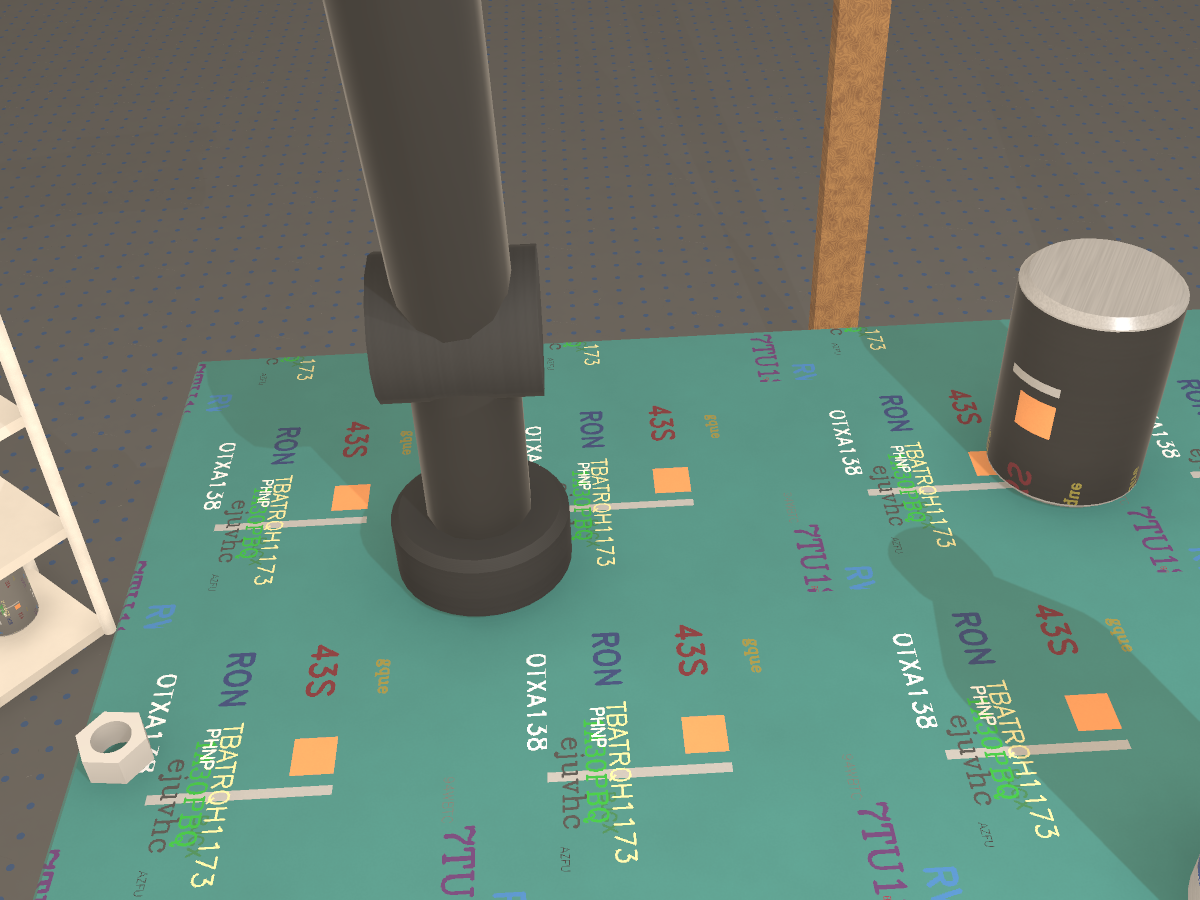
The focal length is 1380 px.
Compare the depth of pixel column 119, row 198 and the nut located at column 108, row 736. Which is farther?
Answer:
pixel column 119, row 198
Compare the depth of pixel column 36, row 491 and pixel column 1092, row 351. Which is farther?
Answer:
pixel column 36, row 491
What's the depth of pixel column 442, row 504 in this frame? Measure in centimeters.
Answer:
60.2
